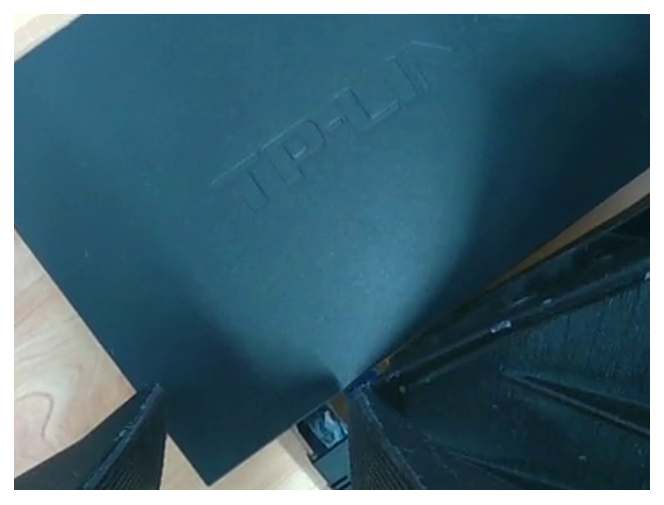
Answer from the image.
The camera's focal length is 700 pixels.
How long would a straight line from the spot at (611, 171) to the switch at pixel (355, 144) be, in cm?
6 centimetres
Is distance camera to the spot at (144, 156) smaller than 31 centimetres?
yes
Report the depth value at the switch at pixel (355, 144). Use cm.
15 centimetres
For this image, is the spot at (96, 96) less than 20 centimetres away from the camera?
yes
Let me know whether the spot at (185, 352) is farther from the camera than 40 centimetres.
no
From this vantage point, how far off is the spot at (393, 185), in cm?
16 centimetres
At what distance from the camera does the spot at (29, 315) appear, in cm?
17 centimetres
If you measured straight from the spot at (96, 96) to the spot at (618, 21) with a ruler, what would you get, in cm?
12 centimetres
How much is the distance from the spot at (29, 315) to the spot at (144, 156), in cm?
5 centimetres
